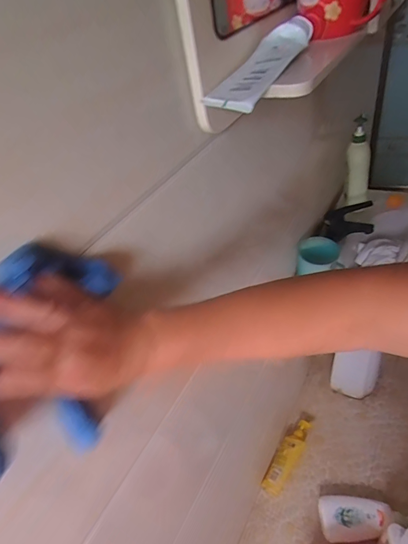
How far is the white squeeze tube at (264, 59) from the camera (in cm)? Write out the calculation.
Endpoints: (222, 108), (309, 21)
Real size ≈ 14.2 cm
Size in the image = √((309 − 222)² + (108 − 21)²) = 123 px
Focal length ≈ 350 px
Depth = focal length × real size ÷ size in the image = 350 × 14.2 ÷ 123 = 40.4 cm
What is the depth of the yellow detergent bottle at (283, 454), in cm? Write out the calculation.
Endpoints: (308, 415), (269, 494)
Real size ≈ 29.8 cm
Size in the image = √((308 − 269)² + (494 − 415)²) = 88 px
Depth = focal length × real size ÷ size in the image = 350 × 29.8 ÷ 88 = 118.5 cm
